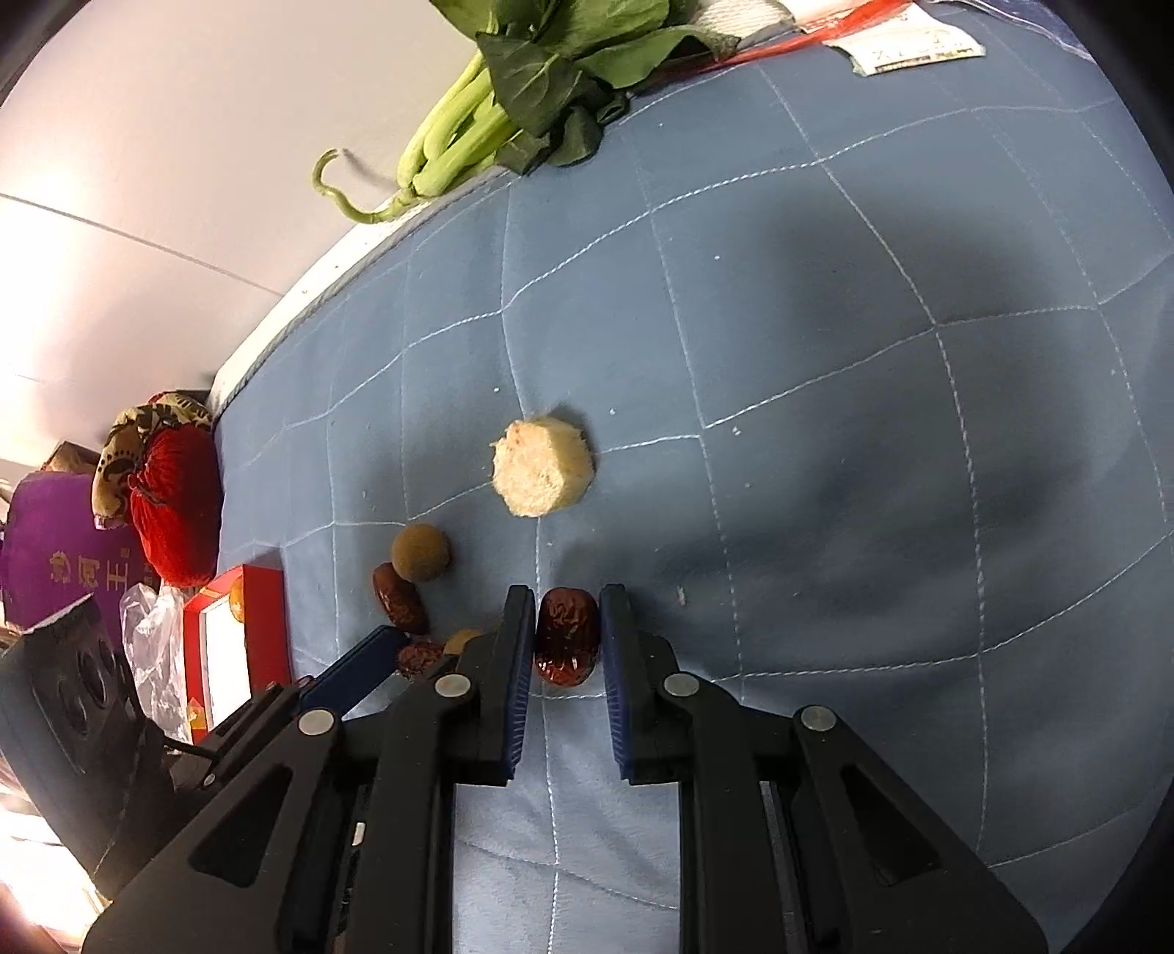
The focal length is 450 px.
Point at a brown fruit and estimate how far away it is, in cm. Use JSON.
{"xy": [569, 614], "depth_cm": 11.7}
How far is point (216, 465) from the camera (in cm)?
36.3
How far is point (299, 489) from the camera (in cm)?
24.0
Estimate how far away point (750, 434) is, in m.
0.11
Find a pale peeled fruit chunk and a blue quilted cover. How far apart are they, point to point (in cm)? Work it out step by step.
Pale peeled fruit chunk: at (544, 472), depth ≈ 12.5 cm
Blue quilted cover: at (853, 336), depth ≈ 9.2 cm
Gap in the image plane ≈ 8.5 cm
Depth gap = 12.5 − 9.2 = 3.3 cm
Straight-line distance = √(gap in the image plane² + depth gap²) = √(8.5² + 3.3²) = 9.1 cm
